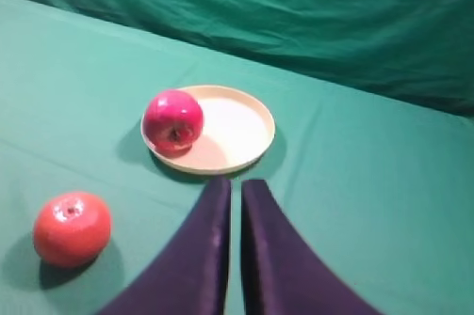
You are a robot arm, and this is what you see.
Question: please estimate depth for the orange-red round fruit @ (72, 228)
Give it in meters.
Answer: It's roughly 0.445m from the lens.

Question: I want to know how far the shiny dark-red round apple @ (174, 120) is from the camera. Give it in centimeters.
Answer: Around 56.9cm.

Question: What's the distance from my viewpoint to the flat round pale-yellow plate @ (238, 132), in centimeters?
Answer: Estimated at 64.2cm.

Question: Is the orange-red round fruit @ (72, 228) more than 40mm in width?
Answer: yes

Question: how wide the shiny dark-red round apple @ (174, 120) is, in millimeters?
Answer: I'd put it at 60mm.

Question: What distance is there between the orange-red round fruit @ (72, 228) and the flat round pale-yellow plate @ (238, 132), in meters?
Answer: That's roughly 0.247m.

